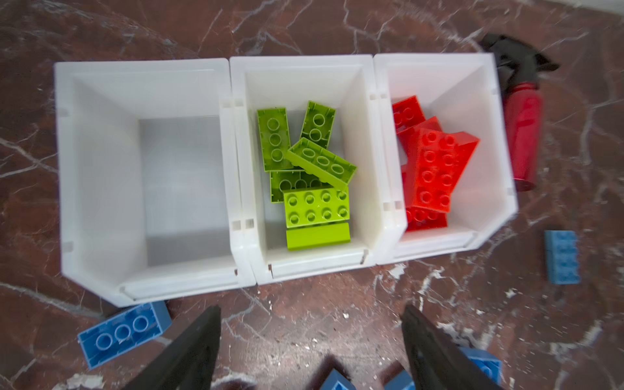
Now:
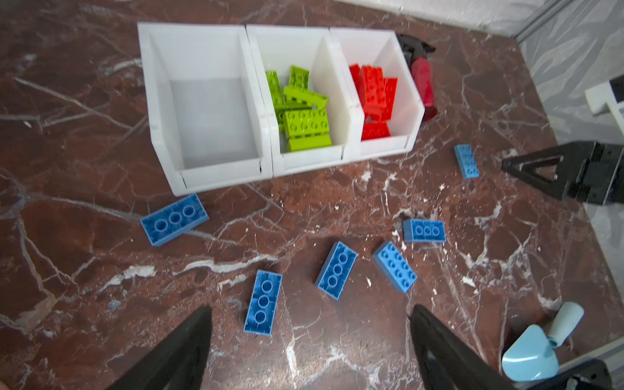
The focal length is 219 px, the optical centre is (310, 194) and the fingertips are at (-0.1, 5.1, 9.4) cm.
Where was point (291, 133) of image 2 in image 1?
[289, 225]
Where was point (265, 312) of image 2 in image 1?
out of view
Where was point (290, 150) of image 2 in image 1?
[285, 249]
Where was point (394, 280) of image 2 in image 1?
out of view
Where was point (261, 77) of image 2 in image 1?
[243, 155]
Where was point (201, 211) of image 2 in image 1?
[156, 326]
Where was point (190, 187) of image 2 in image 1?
[139, 299]
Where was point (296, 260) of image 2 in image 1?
[279, 384]
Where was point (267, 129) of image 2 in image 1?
[243, 247]
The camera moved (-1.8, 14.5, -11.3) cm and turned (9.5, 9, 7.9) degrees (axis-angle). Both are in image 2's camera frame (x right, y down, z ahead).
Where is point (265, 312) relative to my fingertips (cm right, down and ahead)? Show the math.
In image 1: out of view, so can't triangulate
Depth by eye ≈ 26.9 cm
Right of the camera ≈ -5.6 cm
Down from the camera ≈ 13.6 cm
Offset = (right, down, depth) - fingertips = (-5.6, 13.6, 26.9) - (-0.1, 5.1, 9.4) = (-5.5, 8.5, 17.5) cm
Would the fingertips close on that exact spot? no
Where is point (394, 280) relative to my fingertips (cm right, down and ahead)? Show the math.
In image 1: out of view, so can't triangulate
Depth by eye ≈ 32.0 cm
Right of the camera ≈ 12.3 cm
Down from the camera ≈ 11.8 cm
Offset = (right, down, depth) - fingertips = (12.3, 11.8, 32.0) - (-0.1, 5.1, 9.4) = (12.4, 6.7, 22.6) cm
Would the fingertips close on that exact spot? no
